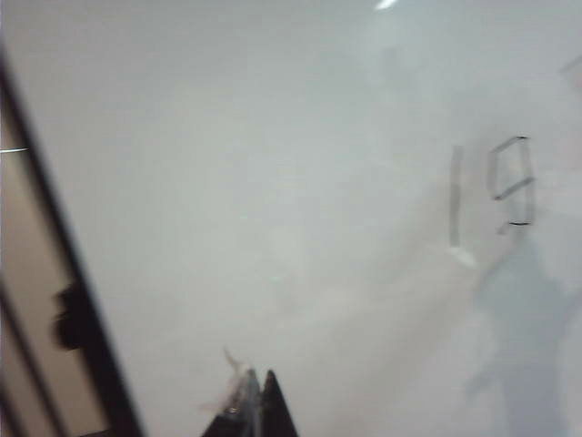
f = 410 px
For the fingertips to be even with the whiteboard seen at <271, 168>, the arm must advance 39.7 centimeters.
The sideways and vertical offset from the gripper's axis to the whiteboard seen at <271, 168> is 2.7 centimeters to the left and 10.7 centimeters down.
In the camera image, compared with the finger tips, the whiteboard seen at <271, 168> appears higher.
